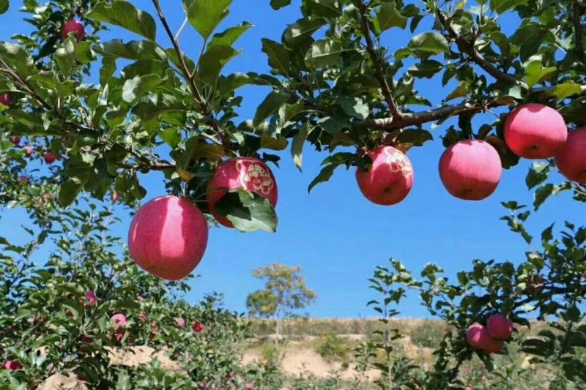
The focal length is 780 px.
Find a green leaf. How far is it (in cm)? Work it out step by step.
Location: (247, 211)
Edges: (219, 200), (276, 222)
Span in the image = √((276 - 219)² + (222 - 200)²) = 61 px
Physical span ≈ 6.2 cm
Distance from the camera = focal length · physical span / span in the image = 780 · 6.2 / 61 = 79.3 cm
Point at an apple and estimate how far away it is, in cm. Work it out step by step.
Location: (168, 237)
Edges: (160, 277), (176, 196)
Span in the image = √((176 - 160)² + (277 - 196)²) = 83 px
Physical span ≈ 8.7 cm
Distance from the camera = focal length · physical span / span in the image = 780 · 8.7 / 83 = 81.8 cm
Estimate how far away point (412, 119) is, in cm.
94.5
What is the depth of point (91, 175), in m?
0.894
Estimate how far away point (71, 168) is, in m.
0.886
